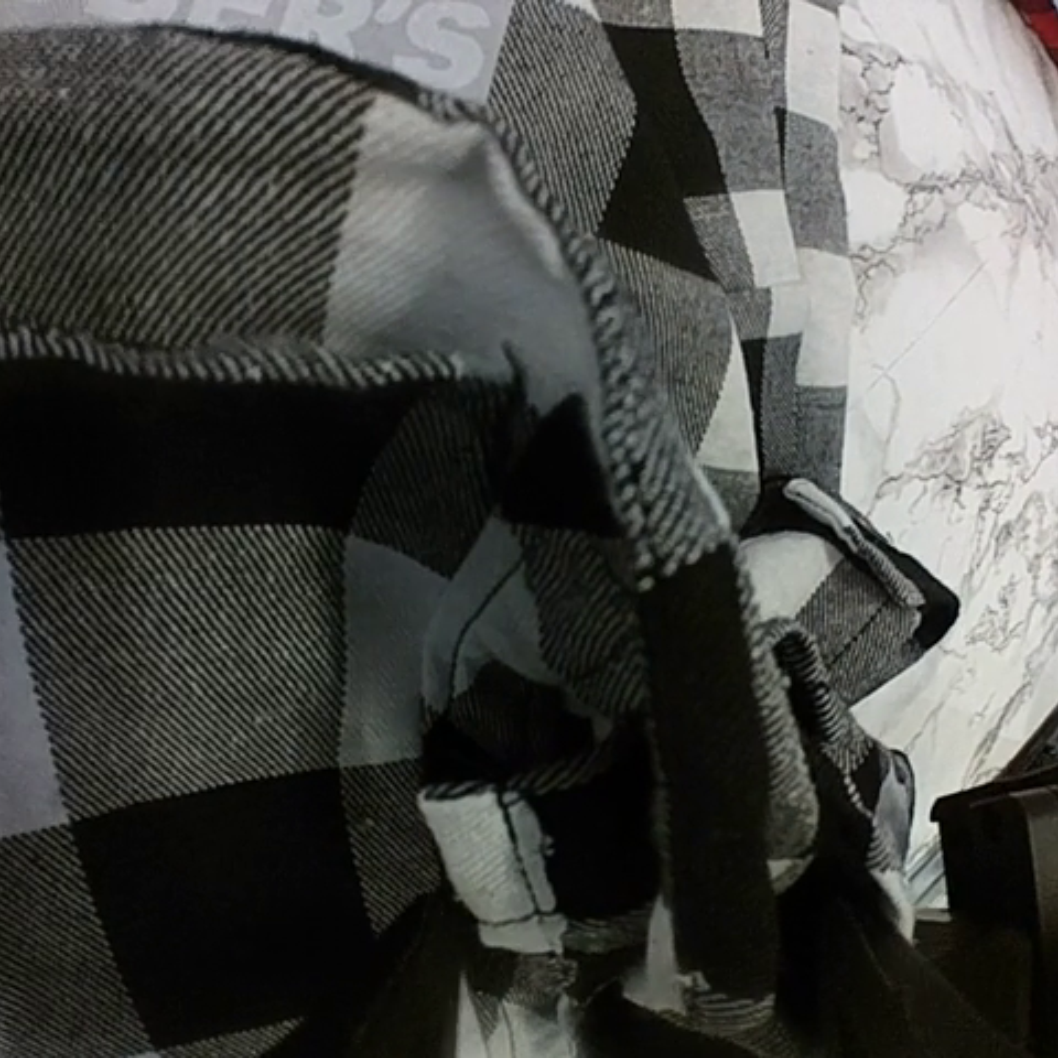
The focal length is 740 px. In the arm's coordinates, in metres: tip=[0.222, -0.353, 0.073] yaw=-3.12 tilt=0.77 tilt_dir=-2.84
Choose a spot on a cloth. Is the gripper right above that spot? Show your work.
Cloth: pixel (360, 583)
Where the gripper would land: (638, 930)
Gap right in the picture: about -0.017 m
Gap up in the picture: about 0.046 m
Picture right, in the arm's axes = (cos(yaw), sin(yaw)) = (cos(-3.12), sin(-3.12)) = (-1.000, -0.022)
Picture up, in the arm's axes = (-sin(yaw), cos(yaw)) = (0.022, -1.000)
Move = gap right * picture right + gap up * picture up = -0.017 * (-1.000, -0.022) + 0.046 * (0.022, -1.000) = (0.018, -0.046) m
Goal = tip + move = (0.222, -0.353) + (0.018, -0.046) = (0.240, -0.399) m
Length of the move = sqrt(0.018^2 + (-0.046)^2) = 0.049 m
Lined up (within 0.02 m)? 0.049 >= 0.02, so no
